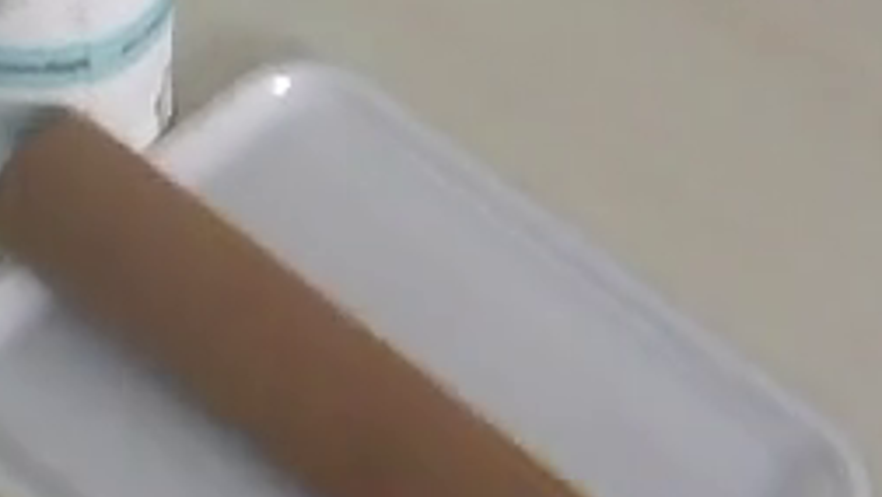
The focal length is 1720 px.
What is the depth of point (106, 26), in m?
0.527
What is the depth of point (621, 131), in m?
0.652
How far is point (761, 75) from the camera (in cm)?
68.4
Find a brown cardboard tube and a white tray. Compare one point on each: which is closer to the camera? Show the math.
Brown cardboard tube: pixel (131, 246), depth: about 51.7 cm
White tray: pixel (456, 271), depth: about 59.6 cm
Comparison: 51.7 < 59.6
Closer: brown cardboard tube
